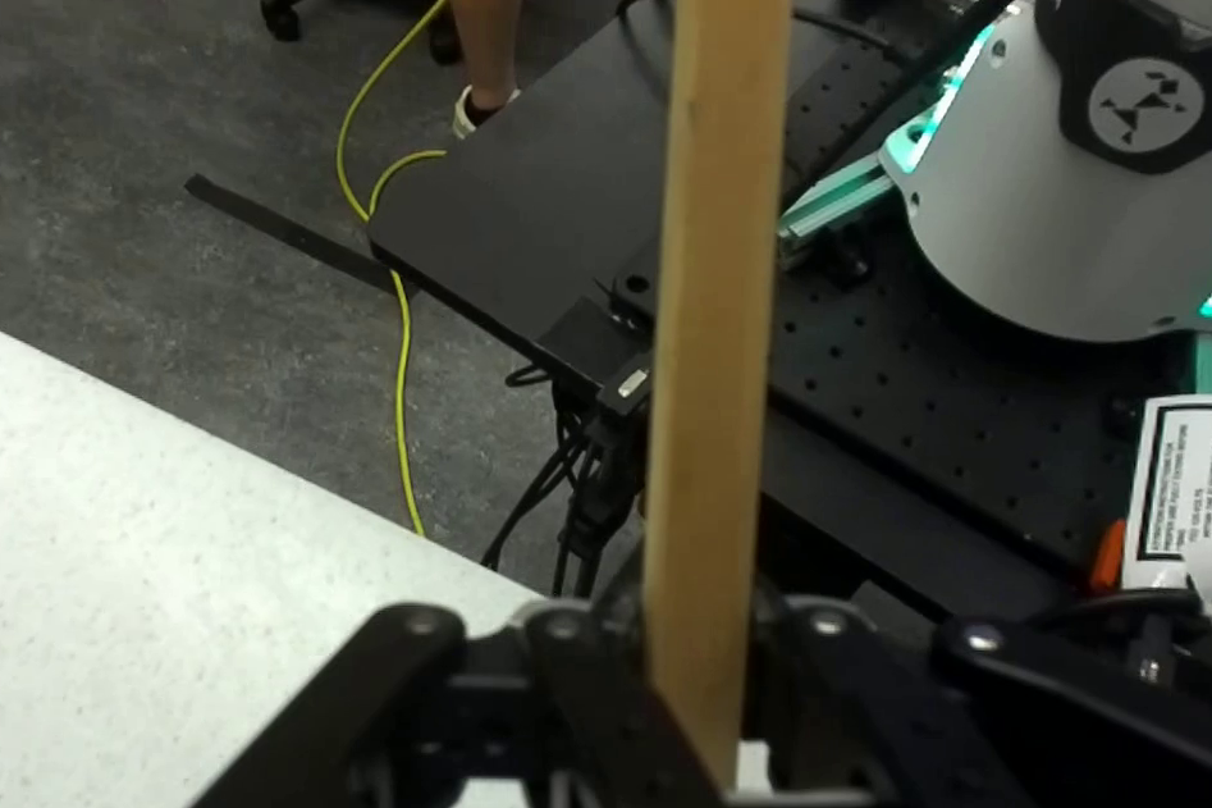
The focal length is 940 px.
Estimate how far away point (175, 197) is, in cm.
159.9
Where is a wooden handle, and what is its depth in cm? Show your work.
Position in the image: (728, 87)
Edges: (654, 387), (764, 394)
Apparent size = √((764 − 654)² + (394 − 387)²) = 110 px
Actual size ≈ 1.6 cm
Distance from the camera = focal length × actual size / apparent size = 940 × 1.6 / 110 = 13.7 cm
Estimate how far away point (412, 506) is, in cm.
131.0
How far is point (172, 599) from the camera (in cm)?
33.1
